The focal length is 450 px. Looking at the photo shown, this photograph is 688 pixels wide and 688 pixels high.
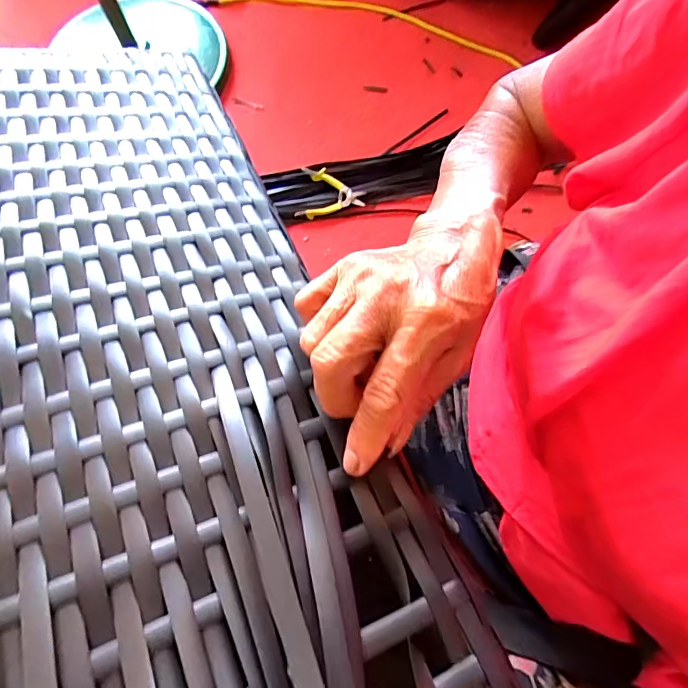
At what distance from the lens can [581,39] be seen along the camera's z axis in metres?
0.276

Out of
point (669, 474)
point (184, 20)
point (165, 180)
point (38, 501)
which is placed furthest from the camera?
point (184, 20)

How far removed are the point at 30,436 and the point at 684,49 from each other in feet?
1.178

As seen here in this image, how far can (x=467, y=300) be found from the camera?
207mm

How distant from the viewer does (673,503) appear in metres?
0.225

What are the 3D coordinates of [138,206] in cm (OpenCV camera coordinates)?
(-12.8, -8.6, 27.2)

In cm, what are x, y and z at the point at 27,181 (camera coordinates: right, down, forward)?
(-19.1, -9.9, 26.0)

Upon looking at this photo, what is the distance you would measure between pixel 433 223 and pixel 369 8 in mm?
998

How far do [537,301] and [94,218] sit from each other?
26.8 cm

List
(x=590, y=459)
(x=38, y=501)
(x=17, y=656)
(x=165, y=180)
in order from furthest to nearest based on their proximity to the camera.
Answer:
(x=165, y=180), (x=590, y=459), (x=38, y=501), (x=17, y=656)

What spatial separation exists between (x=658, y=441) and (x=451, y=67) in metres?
1.020

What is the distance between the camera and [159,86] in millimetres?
337

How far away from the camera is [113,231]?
0.846 feet

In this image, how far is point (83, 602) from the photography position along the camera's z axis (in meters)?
0.170

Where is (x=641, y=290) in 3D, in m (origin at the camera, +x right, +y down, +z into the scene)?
(0.148, -0.028, 0.232)

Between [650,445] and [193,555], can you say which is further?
[650,445]

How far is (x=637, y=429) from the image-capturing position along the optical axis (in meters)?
0.231

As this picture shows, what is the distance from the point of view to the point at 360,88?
3.178ft

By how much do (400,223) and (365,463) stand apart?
748 mm

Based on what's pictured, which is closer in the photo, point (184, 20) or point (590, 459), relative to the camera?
point (590, 459)

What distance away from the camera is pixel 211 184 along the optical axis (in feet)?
0.974

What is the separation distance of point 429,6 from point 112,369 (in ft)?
3.813
